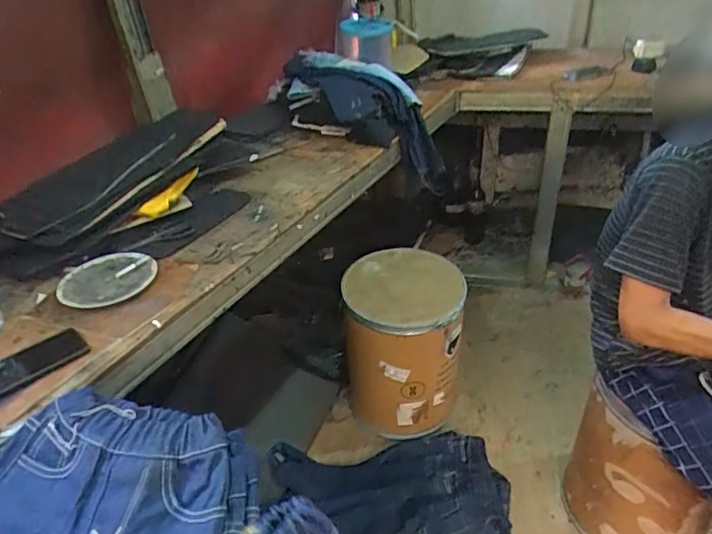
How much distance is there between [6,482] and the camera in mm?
576

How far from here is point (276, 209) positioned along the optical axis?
1.217m

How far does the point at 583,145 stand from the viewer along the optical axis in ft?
7.767

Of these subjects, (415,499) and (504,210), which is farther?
(504,210)

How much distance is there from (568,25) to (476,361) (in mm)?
1397

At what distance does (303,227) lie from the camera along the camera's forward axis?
1229 mm

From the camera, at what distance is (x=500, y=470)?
1.577 metres

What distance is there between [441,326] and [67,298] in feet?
2.923

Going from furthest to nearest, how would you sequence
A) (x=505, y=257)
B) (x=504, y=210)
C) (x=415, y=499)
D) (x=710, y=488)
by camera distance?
(x=504, y=210)
(x=505, y=257)
(x=415, y=499)
(x=710, y=488)

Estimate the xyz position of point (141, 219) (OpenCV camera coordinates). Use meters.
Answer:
(-0.452, -0.101, 1.129)

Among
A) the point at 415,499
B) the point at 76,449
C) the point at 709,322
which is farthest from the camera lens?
the point at 415,499

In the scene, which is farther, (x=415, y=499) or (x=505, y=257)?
(x=505, y=257)

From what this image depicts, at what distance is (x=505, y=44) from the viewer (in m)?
2.044

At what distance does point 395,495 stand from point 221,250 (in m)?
0.873

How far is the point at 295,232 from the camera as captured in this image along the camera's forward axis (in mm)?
1192

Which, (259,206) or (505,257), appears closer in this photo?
(259,206)

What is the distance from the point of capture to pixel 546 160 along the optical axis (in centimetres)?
201.7

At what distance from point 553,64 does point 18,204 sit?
6.600 ft

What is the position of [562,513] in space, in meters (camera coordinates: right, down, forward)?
(0.560, 0.670, 1.455)

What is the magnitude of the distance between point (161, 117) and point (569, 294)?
5.488ft

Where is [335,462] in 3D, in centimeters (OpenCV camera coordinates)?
(-6.5, 61.5, 169.0)

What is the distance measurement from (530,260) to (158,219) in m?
1.565

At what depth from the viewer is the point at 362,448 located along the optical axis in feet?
5.497
